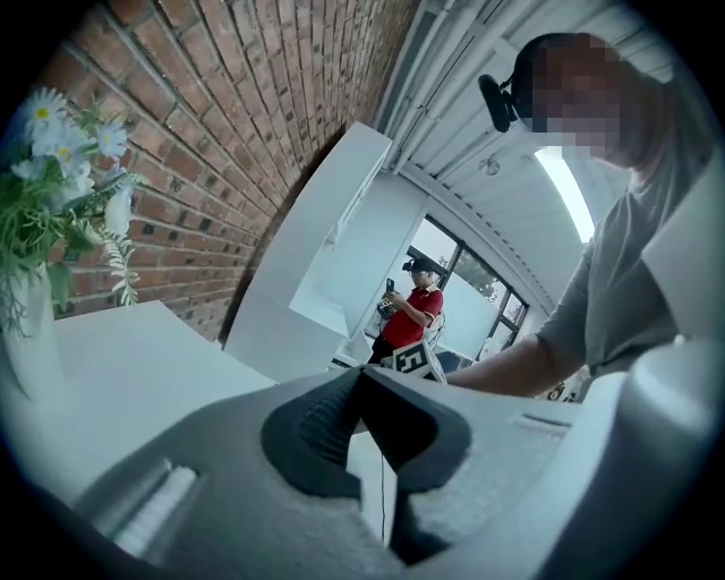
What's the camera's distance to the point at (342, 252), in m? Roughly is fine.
~2.17 meters
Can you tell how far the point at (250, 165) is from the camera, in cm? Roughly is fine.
~44 centimeters
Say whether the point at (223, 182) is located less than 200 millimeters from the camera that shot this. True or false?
False
